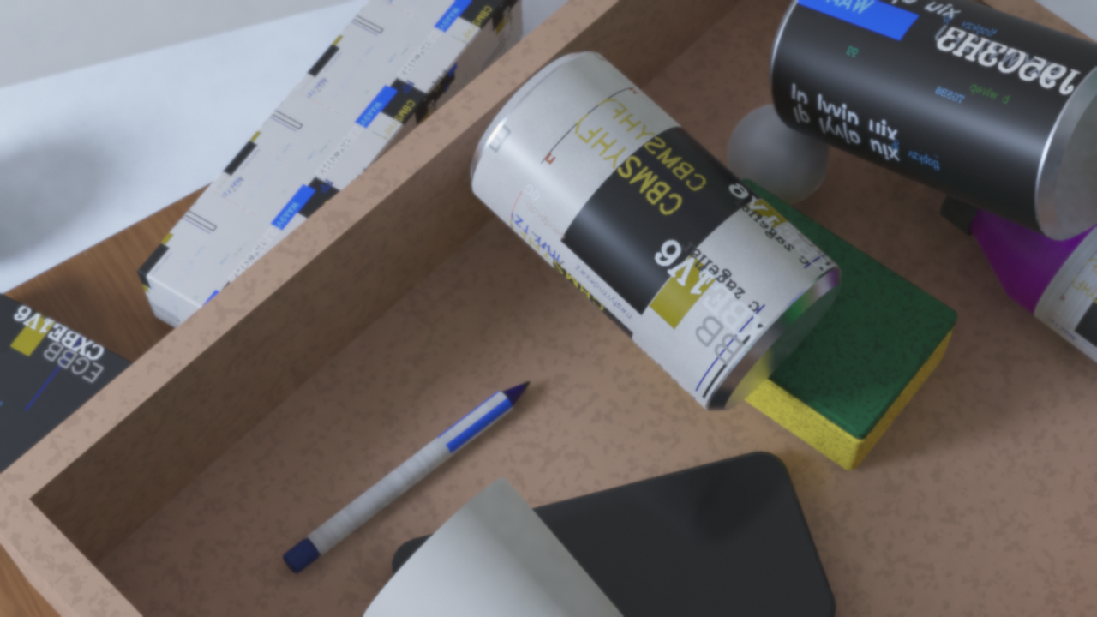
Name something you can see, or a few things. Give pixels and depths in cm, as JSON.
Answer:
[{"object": "pen", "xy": [402, 479], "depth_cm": 66.7}, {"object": "ball", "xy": [776, 156], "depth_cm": 70.0}]

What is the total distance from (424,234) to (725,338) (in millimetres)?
145

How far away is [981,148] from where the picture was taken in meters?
0.614

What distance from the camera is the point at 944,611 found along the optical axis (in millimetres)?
649

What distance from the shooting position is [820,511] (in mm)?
668

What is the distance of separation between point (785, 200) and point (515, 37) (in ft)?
0.461

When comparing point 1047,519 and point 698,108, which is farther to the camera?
point 698,108

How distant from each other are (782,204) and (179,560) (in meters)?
0.257

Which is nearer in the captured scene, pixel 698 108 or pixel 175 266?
pixel 175 266

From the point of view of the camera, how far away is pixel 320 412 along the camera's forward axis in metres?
0.690

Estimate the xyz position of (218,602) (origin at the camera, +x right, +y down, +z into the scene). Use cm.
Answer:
(-11.7, 10.4, 65.4)

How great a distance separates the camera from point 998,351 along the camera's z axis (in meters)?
0.698

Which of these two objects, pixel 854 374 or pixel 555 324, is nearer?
pixel 854 374

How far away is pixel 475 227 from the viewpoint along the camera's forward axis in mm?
723

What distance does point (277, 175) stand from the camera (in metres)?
0.701

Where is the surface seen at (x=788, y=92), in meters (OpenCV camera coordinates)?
(0.087, -0.078, 0.668)

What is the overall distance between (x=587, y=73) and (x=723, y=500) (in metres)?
0.160

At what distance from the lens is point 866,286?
67.4 centimetres
